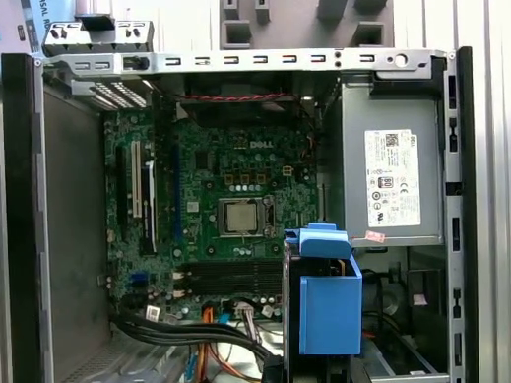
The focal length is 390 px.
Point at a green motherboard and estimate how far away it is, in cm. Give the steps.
Position in the image: (203, 202)
Edge pixels: (106, 215), (317, 211)
Apparent span = √((317 − 106)² + (215 − 211)²) = 211 px
Real span ≈ 24.3 cm
Depth = focal length × real span ÷ apparent span = 390 × 24.3 ÷ 211 = 44.9 cm
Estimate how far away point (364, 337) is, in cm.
42.2
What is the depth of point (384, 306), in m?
0.466
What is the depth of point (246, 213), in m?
0.446
